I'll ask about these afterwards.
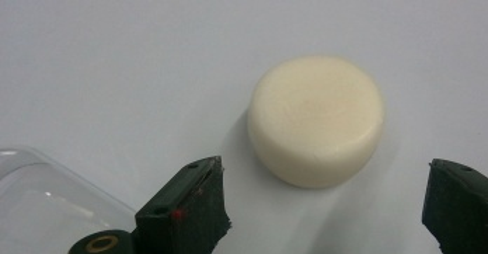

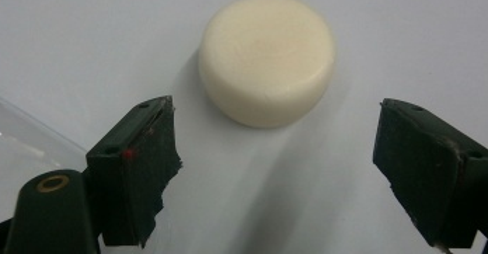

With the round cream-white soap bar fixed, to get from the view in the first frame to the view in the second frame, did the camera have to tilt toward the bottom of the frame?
Yes
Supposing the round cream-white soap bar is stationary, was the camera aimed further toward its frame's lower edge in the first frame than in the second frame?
No
